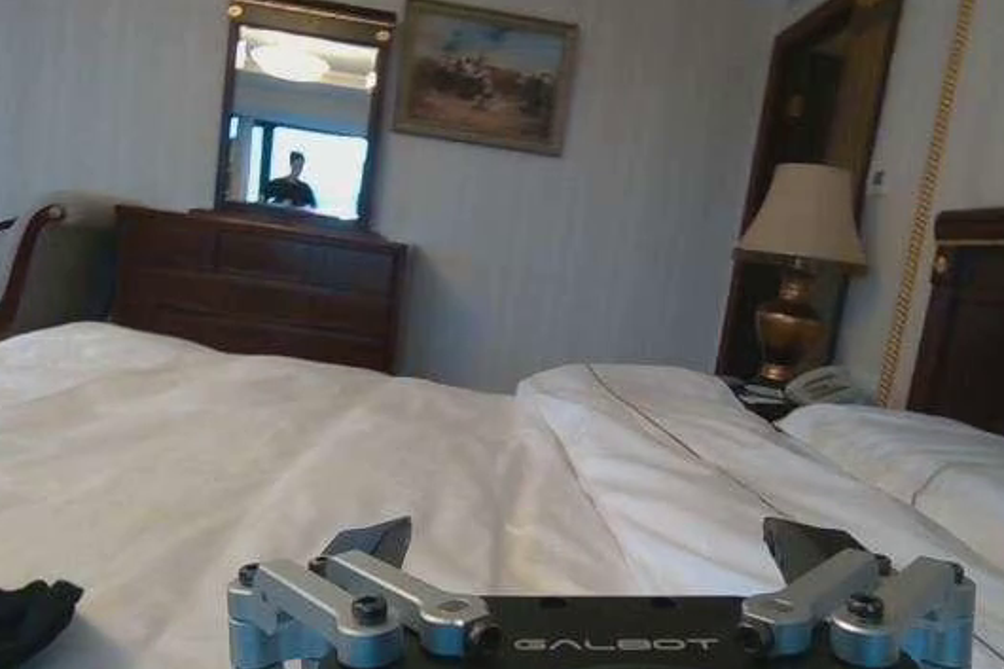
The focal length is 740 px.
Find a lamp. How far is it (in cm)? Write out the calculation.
Position in the image: (800, 228)
Opposite edges: (759, 338), (844, 168)
Size in pixels = sqrt((844 - 759)^2 + (338 - 168)^2) = 190 px
Real size ≈ 59.6 cm
Distance from the camera = focal length * real size / size in pixels = 740 * 59.6 / 190 = 232.1 cm
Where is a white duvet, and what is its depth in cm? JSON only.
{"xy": [135, 465], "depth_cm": 85.4}
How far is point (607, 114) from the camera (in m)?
3.559
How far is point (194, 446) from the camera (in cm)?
94.1
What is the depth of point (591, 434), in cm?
109.8
